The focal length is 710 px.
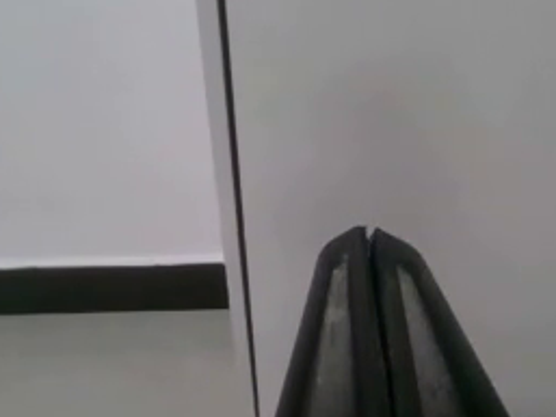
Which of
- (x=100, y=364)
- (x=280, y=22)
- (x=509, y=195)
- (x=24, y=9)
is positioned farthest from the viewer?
(x=100, y=364)

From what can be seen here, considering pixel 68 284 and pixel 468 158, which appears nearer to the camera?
pixel 468 158

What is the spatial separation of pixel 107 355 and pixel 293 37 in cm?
47.7

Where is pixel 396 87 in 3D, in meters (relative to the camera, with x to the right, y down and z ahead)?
(0.050, -0.051, 0.302)

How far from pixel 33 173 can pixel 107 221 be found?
0.075 meters

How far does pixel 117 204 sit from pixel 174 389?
0.181 m

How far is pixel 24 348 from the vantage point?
2.251ft

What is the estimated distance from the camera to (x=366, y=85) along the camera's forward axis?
0.988 feet

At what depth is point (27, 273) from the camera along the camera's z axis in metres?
0.676

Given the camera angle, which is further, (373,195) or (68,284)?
(68,284)

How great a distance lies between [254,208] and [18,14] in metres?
0.301

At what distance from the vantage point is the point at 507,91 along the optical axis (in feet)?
1.001

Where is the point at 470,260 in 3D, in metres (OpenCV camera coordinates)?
(0.102, 0.028, 0.369)

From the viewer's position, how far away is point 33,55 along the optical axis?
1.823 ft

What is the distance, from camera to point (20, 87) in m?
0.572

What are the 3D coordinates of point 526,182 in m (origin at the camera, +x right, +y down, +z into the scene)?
(0.120, -0.012, 0.337)

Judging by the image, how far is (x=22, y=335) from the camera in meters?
0.697

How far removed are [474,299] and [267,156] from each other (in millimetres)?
154

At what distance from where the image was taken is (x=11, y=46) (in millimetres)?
551

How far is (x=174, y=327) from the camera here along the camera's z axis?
0.698 metres

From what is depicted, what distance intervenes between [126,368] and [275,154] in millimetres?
416

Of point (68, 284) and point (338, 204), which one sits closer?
point (338, 204)

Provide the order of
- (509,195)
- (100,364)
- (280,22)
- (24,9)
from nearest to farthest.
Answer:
(280,22)
(509,195)
(24,9)
(100,364)
